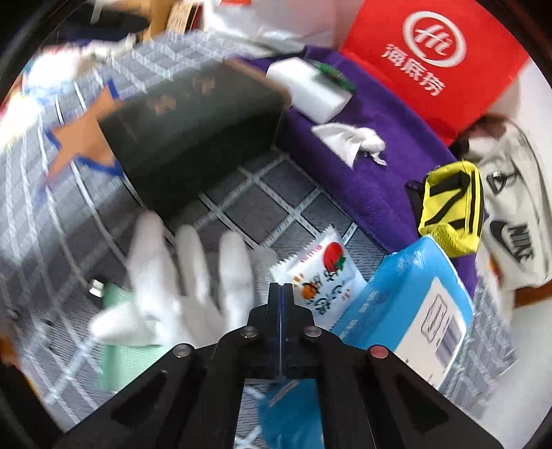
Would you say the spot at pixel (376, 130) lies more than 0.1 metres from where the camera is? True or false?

true

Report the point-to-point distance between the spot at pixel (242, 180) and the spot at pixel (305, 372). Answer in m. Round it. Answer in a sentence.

They're about 0.14 metres apart.

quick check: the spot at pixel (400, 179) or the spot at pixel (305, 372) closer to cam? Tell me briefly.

Should be the spot at pixel (305, 372).

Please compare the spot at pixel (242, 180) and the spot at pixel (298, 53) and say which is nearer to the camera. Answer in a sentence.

That's the spot at pixel (242, 180).

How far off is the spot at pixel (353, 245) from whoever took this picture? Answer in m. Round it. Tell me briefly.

Roughly 0.17 metres.

